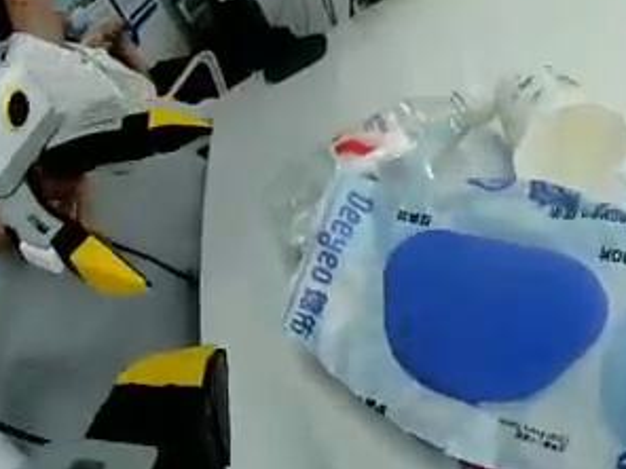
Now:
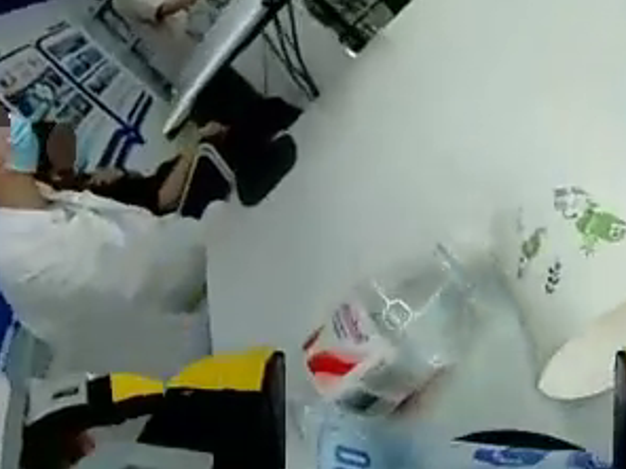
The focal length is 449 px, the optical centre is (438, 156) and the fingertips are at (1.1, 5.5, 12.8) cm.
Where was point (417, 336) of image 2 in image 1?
[425, 141]
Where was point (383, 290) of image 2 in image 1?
[409, 108]
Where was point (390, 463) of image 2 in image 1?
[390, 202]
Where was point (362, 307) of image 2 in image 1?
[392, 115]
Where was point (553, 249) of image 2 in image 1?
[539, 84]
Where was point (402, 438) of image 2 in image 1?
[404, 187]
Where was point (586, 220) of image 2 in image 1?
[561, 77]
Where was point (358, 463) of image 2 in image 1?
[362, 207]
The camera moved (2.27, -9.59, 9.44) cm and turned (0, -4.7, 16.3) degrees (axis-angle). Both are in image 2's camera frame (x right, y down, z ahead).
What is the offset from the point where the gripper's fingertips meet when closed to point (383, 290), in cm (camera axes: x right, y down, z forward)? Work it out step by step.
Same point in image 1: (409, 108)
Lens distortion: small
Without the rotation = (409, 108) rotated by (0, 4.7, -16.3) degrees = (433, 113)
Disparity in y = 113 - 290 = -177 px
Pixels from centre = 113 - 156 = -43 px
Depth = (focal length * move down - pixels from centre * move ahead) / disparity = (449 * (-9.59) - (-43) * 9.44) / (-177) = (-4305.91 - (-405.92)) / (-177) = -3899.99 / (-177) = 22.0 cm
Right of the camera: about -2.8 cm
Down from the camera: about 6.8 cm
Offset = (right, down, depth) - fingertips = (-2.8, 6.8, 22.0) - (1.1, 5.5, 12.8) = (-3.9, 1.3, 9.2) cm
Would closing now pinch that exact spot? no
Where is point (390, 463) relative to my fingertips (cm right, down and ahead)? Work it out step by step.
Same point in image 1: (390, 202)
Lens distortion: too large to triangulate
Depth: about 14.9 cm
Right of the camera: about -2.0 cm
Down from the camera: about 12.4 cm
Offset = (right, down, depth) - fingertips = (-2.0, 12.4, 14.9) - (1.1, 5.5, 12.8) = (-3.1, 6.9, 2.1) cm
Would closing now pinch that exact spot? no
